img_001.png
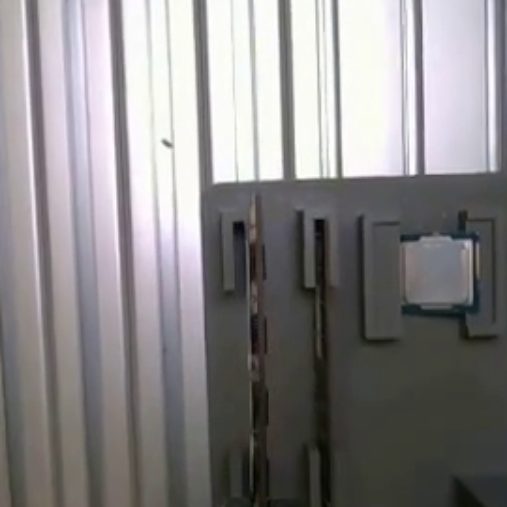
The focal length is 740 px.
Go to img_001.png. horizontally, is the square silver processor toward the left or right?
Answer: Right.
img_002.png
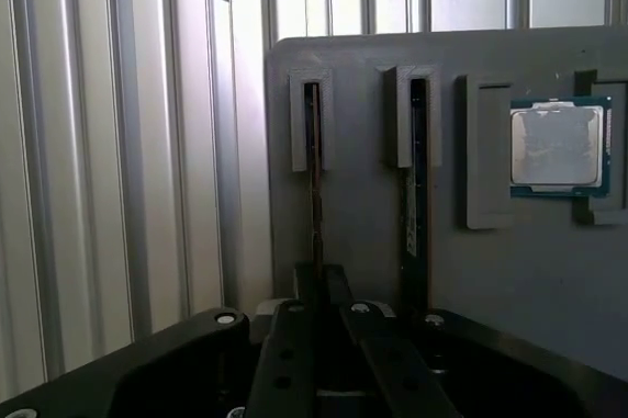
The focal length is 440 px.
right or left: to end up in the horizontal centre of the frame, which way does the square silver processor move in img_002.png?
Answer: Left.
